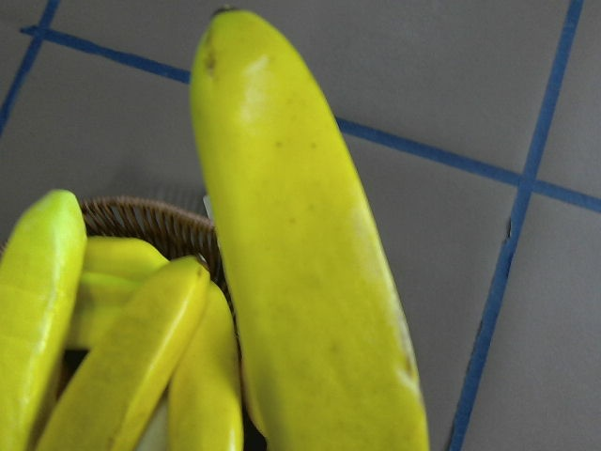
In terms of distance to the camera, between the spot at [438, 322] and the spot at [148, 272] the larger belongs to the spot at [438, 322].
A straight line from the spot at [85, 129] to the spot at [481, 72] would be 12.2 inches long.
The depth of the spot at [481, 72] is 13.1 inches.
The spot at [354, 78] lies at a distance from the spot at [438, 322] of about 7.6 inches.
